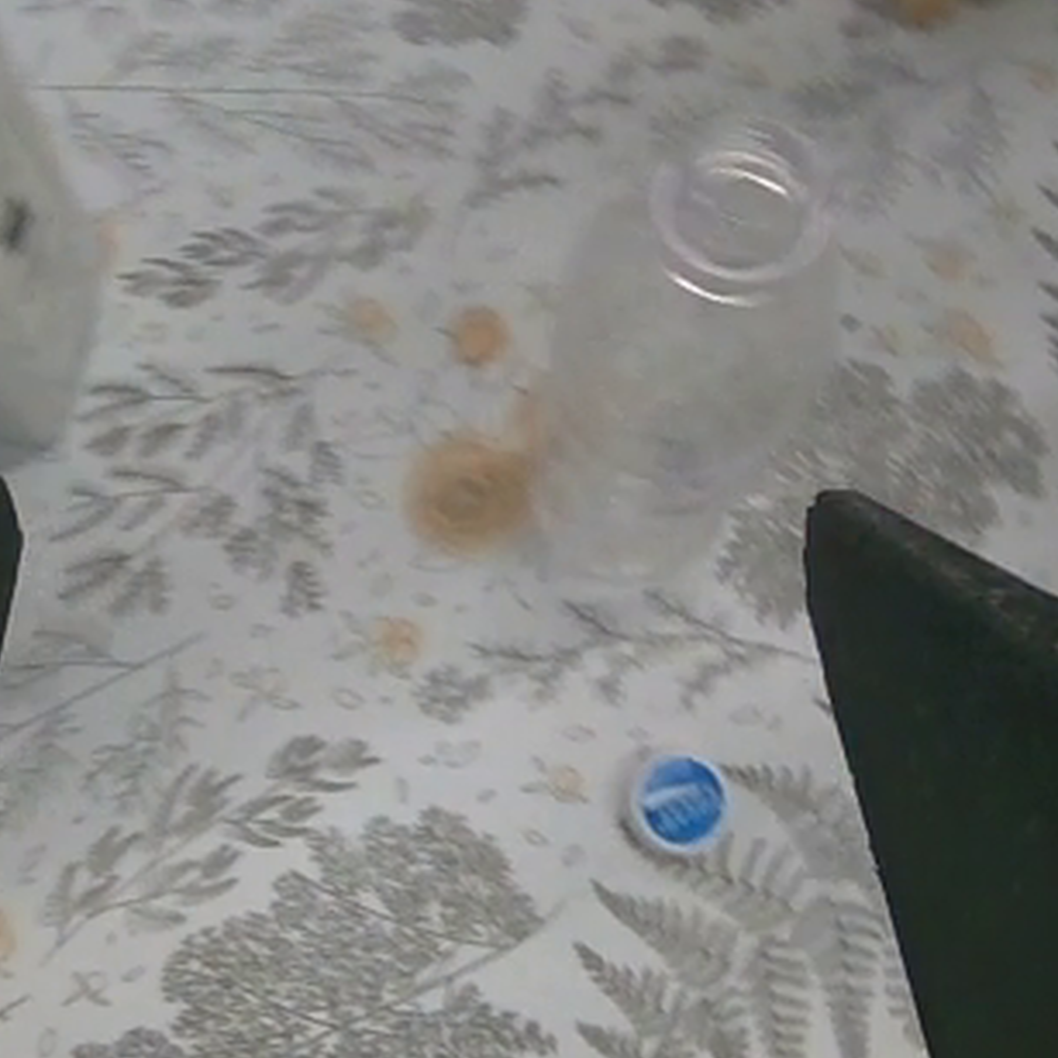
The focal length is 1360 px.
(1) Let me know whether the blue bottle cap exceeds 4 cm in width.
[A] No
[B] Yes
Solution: [A] No
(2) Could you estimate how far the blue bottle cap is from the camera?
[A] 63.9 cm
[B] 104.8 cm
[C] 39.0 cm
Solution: [C] 39.0 cm
